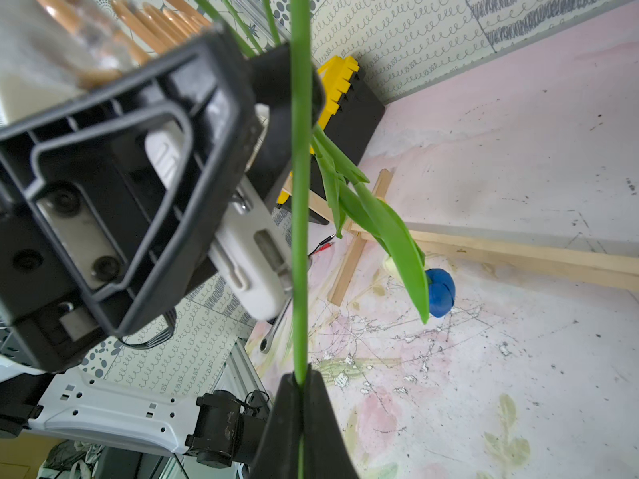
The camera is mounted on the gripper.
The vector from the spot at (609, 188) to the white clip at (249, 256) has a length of 38.0cm.
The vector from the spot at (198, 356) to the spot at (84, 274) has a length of 73.2cm.
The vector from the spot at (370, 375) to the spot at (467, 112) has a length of 43.7cm.
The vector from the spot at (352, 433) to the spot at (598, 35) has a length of 58.6cm.
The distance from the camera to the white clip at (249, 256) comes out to 7.9cm.
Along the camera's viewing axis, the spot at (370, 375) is 39.3cm out.
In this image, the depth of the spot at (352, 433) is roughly 37.4cm.
